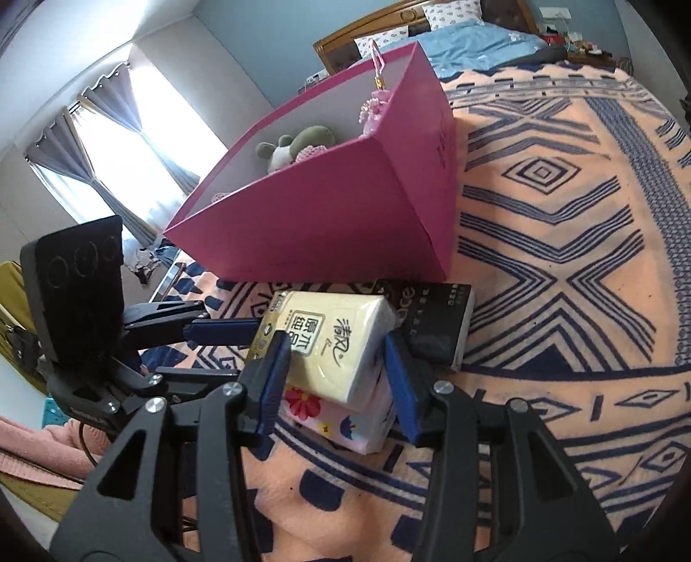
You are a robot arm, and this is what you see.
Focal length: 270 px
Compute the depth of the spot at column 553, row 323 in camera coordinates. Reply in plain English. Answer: The depth is 10.3 cm.
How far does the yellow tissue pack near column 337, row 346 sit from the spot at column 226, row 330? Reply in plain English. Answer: Straight line: 8.0 cm.
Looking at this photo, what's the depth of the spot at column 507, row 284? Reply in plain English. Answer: Approximately 13.3 cm.
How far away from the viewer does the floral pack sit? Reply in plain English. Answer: The floral pack sits about 11.6 cm away.
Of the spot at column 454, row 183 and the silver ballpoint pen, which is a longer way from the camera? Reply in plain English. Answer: This image doesn't seem to have a silver ballpoint pen in it.
